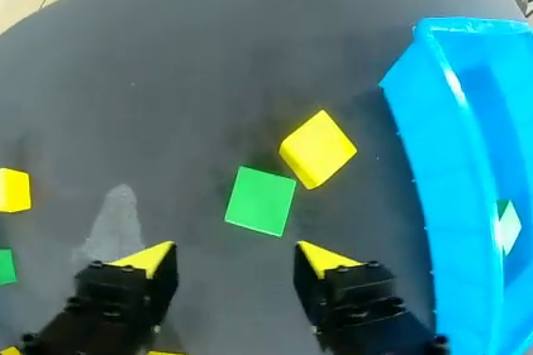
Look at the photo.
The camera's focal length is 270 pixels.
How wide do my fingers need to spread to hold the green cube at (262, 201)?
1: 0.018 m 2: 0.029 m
2
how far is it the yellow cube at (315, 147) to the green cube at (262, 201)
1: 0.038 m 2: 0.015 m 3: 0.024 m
1
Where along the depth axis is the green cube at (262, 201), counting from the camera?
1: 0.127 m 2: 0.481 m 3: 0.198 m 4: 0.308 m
1
